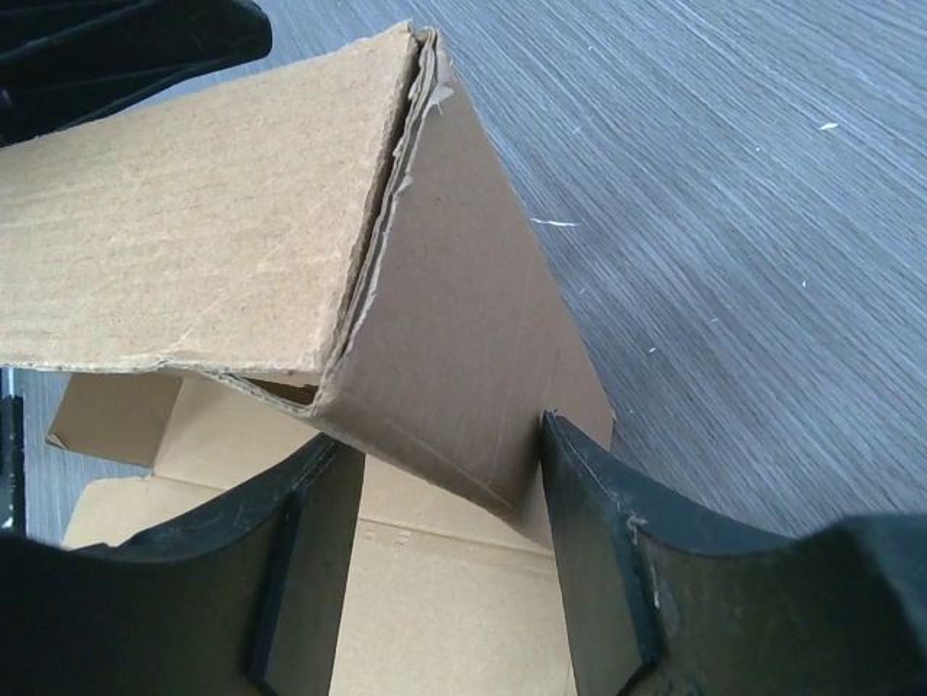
<question>how far is the hand from the paper box at pixel <304, 235> at the finger tips
(A) 7.8cm
(B) 16.5cm</question>
<answer>(A)</answer>
